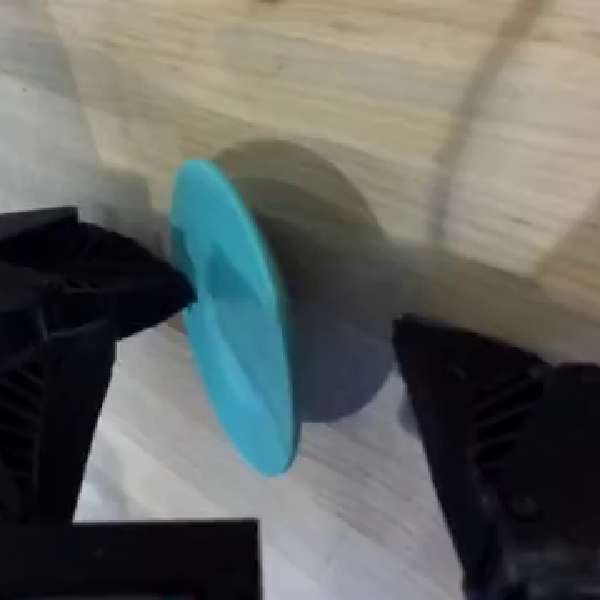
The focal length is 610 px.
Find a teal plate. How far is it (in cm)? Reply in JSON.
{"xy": [235, 315], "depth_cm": 21.5}
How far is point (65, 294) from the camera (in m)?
0.216
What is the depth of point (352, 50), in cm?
18.5
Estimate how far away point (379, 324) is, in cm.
21.2
